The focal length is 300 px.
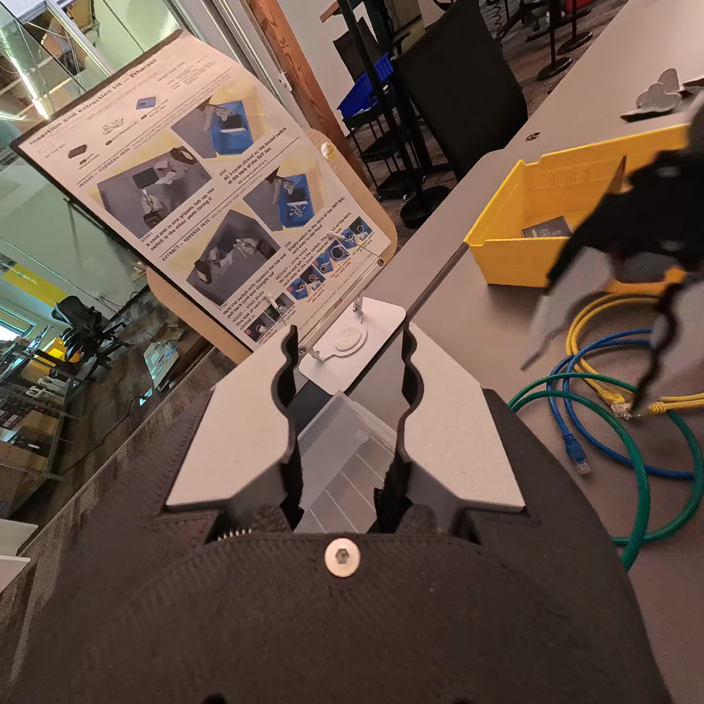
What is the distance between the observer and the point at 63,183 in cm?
35.4

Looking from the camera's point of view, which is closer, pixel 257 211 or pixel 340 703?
pixel 340 703

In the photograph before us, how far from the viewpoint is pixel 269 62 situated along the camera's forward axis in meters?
3.66

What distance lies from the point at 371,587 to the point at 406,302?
0.58 m

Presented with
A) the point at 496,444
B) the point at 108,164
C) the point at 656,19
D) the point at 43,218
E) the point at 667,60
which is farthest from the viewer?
the point at 43,218

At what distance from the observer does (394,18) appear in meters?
3.09

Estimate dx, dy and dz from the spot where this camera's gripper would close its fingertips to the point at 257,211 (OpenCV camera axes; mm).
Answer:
(-132, -183, 261)

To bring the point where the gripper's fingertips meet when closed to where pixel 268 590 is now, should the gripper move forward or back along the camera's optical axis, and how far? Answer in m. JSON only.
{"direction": "back", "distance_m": 0.106}

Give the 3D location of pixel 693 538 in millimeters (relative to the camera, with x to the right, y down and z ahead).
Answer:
(282, 154, 244)

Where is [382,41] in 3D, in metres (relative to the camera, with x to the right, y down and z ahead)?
(0.203, -2.060, 1.961)

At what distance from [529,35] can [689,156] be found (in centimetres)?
494.0

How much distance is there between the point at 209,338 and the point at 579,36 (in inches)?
160.44

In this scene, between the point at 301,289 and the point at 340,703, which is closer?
the point at 340,703

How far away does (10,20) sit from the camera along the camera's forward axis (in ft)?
7.34

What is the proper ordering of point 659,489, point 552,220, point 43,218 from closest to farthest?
point 659,489 < point 552,220 < point 43,218

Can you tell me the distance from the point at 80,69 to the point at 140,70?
14.792ft

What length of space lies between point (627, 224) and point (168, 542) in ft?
0.91

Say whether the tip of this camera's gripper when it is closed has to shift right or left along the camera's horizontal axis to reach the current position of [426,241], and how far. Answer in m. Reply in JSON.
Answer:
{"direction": "right", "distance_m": 0.176}

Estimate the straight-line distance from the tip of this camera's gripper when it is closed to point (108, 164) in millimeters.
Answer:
426

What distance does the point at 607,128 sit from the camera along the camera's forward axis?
65.1 centimetres

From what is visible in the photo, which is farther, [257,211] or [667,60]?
[667,60]

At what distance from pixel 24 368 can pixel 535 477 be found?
20.732ft

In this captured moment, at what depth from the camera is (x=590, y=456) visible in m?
0.31

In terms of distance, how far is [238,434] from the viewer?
7.8 centimetres

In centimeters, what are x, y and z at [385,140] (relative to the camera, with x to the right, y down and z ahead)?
(26.6, -166.0, 232.0)

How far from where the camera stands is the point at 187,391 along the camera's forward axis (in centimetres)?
248.4

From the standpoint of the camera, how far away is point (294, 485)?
79 mm
